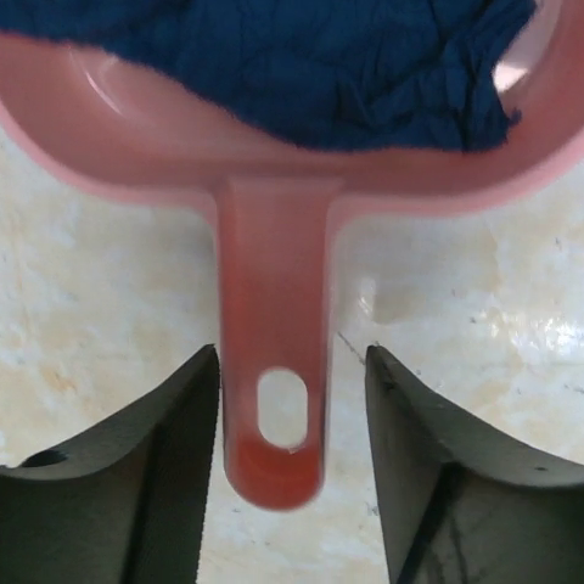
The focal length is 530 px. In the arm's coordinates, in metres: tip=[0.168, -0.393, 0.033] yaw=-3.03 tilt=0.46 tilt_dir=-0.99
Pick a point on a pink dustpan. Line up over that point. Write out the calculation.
Pink dustpan: pixel (107, 122)
Going straight down, the gripper lands at: (306, 326)
Error right in the image: about -0.050 m
Error up in the image: about 0.062 m
Image right, in the arm's axes = (cos(yaw), sin(yaw)) = (cos(-3.03), sin(-3.03)) = (-0.994, -0.111)
Image up, in the arm's axes = (-sin(yaw), cos(yaw)) = (0.111, -0.994)
Move = error right * image right + error up * image up = -0.050 * (-0.994, -0.111) + 0.062 * (0.111, -0.994) = (0.057, -0.056) m
Target = tip + move = (0.168, -0.393) + (0.057, -0.056) = (0.225, -0.449) m
Length of the move = sqrt(0.057^2 + (-0.056)^2) = 0.080 m
Lined up already (within 0.02 m)? 0.080 >= 0.02, so no
